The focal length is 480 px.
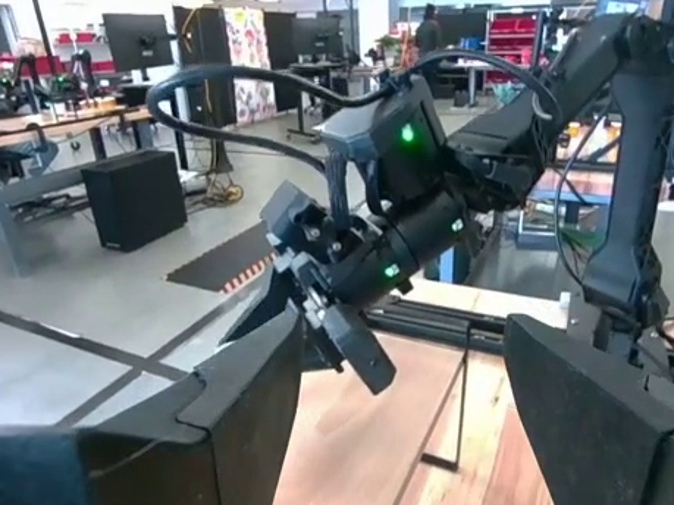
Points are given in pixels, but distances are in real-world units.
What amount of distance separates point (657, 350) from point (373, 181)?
495mm

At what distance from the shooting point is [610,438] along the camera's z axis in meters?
0.066

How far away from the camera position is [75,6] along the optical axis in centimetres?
466.5

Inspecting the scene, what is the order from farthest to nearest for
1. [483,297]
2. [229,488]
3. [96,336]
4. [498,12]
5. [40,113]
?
1. [498,12]
2. [40,113]
3. [96,336]
4. [483,297]
5. [229,488]

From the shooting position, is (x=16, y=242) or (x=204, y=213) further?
(x=204, y=213)

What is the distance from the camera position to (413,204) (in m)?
0.315

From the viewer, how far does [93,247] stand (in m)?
3.463

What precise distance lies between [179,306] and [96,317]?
42.4cm

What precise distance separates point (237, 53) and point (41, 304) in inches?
154.23

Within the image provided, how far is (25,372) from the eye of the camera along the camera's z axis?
217.8 centimetres

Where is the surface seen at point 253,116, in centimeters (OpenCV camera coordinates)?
(-111.4, -182.7, 648.6)

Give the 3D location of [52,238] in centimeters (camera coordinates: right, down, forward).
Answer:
(-209.9, -10.3, 364.6)

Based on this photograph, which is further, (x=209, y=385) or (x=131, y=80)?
(x=131, y=80)

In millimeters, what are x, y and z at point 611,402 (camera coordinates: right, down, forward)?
(39, 22, 65)

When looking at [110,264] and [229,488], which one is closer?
[229,488]

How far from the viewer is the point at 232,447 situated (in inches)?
2.59

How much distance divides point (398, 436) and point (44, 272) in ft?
11.053

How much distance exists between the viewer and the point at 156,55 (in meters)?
4.113

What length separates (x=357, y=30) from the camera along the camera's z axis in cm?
549.5

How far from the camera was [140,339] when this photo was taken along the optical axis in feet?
7.727

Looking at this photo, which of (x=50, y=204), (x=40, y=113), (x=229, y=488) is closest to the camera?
(x=229, y=488)

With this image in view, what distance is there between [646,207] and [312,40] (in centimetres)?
581.8

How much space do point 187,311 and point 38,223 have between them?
217.0 cm
